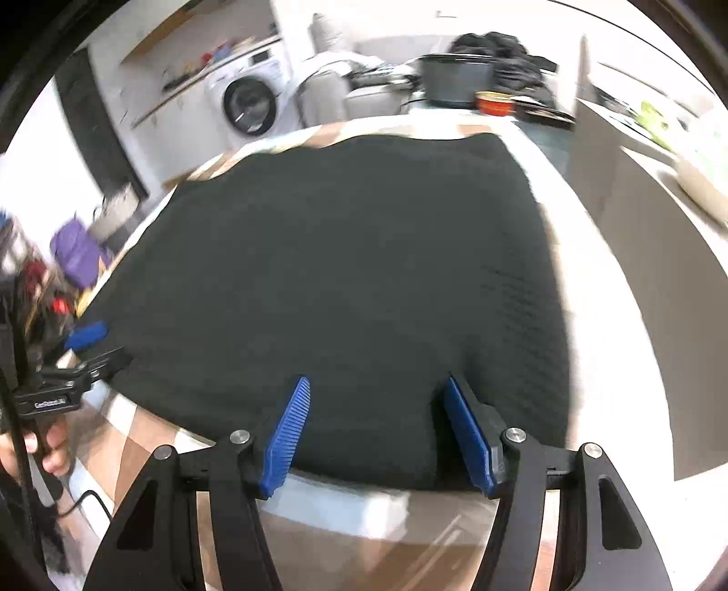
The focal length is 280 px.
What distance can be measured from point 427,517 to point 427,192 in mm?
232

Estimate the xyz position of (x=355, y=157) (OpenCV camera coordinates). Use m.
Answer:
(-0.022, -0.179, 0.290)

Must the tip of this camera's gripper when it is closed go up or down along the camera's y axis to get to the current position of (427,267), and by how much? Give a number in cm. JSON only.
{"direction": "up", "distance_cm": 6.4}

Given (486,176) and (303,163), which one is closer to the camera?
(486,176)

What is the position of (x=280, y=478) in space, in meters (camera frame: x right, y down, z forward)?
(-0.029, 0.051, 0.071)

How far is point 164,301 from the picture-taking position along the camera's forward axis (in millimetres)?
205

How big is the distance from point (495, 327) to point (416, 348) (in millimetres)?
45

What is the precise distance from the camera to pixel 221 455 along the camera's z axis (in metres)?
0.07

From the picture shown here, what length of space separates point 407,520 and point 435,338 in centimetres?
9.2

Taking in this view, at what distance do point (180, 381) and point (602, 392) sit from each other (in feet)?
0.86

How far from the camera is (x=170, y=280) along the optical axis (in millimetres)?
222

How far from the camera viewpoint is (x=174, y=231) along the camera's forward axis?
28.5 centimetres

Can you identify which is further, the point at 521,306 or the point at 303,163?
the point at 303,163

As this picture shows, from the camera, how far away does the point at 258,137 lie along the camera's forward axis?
6.020ft

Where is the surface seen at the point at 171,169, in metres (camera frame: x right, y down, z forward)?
(-2.223, -1.556, 2.165)

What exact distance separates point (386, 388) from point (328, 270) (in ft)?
0.31

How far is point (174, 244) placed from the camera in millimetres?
264

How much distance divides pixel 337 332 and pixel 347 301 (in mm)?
22

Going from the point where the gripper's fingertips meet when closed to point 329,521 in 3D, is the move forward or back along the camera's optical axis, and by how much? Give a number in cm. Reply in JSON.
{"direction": "back", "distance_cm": 2.9}

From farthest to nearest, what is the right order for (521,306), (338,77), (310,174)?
(338,77) > (310,174) > (521,306)

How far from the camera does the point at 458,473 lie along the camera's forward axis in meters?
0.10

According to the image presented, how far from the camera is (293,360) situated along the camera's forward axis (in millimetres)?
149

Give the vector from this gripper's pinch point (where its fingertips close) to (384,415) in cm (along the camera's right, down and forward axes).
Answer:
(0.4, 1.2, -0.6)

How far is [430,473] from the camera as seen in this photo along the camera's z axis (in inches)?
4.11

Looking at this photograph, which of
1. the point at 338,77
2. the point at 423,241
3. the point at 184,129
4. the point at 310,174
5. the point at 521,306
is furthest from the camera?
the point at 184,129

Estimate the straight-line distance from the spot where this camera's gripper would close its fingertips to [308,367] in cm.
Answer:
4.0

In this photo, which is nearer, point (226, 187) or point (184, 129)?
point (226, 187)
